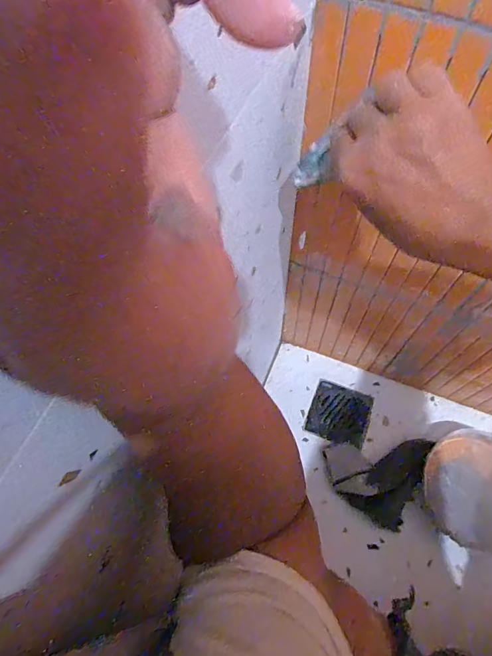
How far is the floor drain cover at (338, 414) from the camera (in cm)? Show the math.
Edge pixels: (309, 406), (368, 426)
Physical size ~ 11.8 cm
Size in the image = sqrt((368 - 309)**2 + (426 - 406)**2) = 62 px
Focal length ~ 390 px
Depth = focal length * physical size / size in the image = 390 * 11.8 / 62 = 74.2 cm
